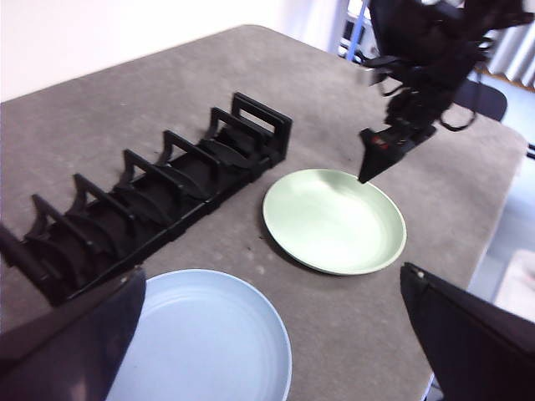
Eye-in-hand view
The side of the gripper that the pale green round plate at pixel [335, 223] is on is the right.
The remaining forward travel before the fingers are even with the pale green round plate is 15 inches.
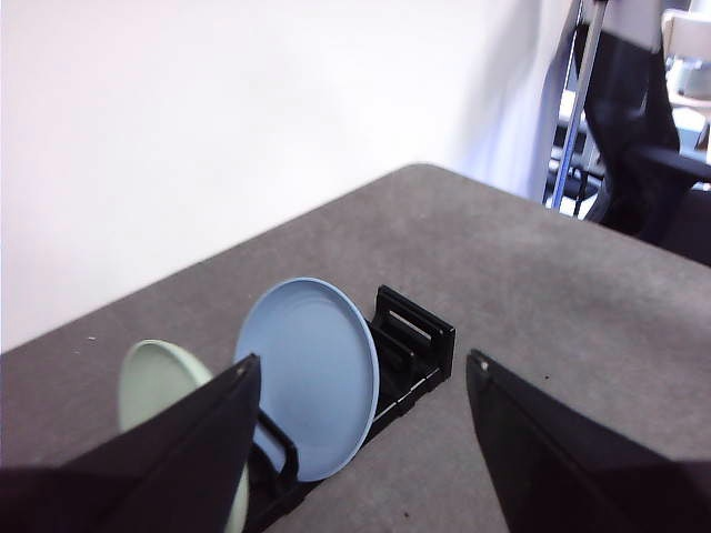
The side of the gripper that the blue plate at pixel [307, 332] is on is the left.
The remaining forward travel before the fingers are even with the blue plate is 14 inches.
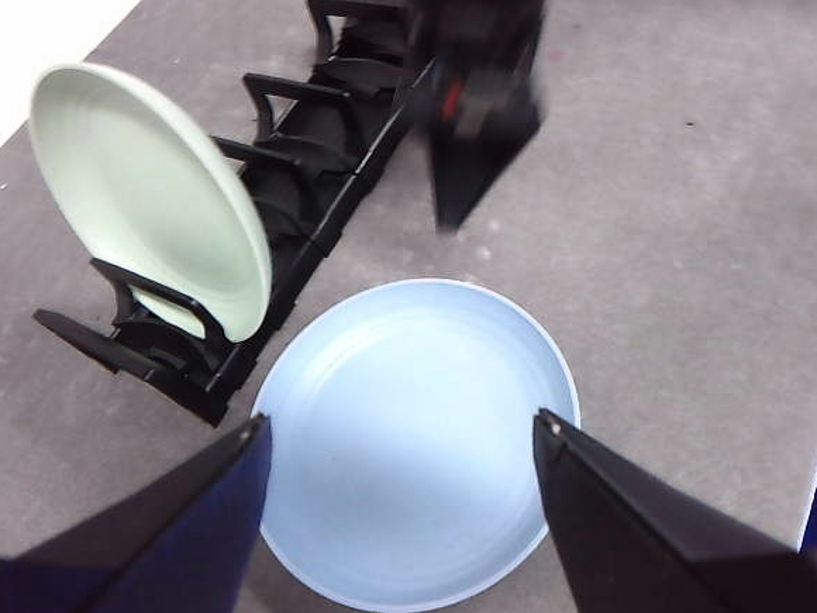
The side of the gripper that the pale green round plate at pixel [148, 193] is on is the left.
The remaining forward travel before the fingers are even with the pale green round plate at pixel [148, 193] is 13 inches.
